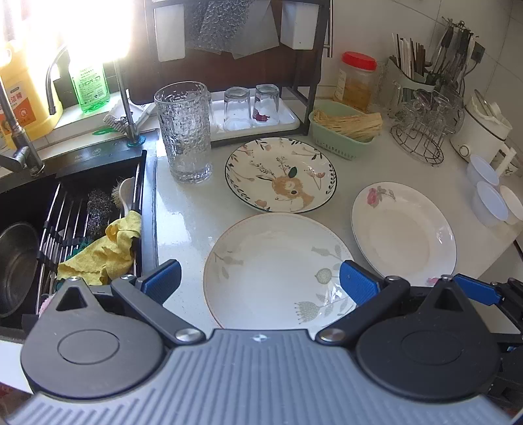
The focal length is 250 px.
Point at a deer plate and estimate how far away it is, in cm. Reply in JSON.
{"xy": [281, 175], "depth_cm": 42.0}
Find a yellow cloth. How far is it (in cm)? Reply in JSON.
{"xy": [101, 252], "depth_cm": 36.8}
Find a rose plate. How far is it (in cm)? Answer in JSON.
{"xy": [404, 234], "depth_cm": 35.5}
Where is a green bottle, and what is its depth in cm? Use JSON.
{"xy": [90, 85], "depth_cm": 44.1}
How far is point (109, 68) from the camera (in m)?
0.485
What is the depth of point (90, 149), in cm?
46.5
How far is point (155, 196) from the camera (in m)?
0.384
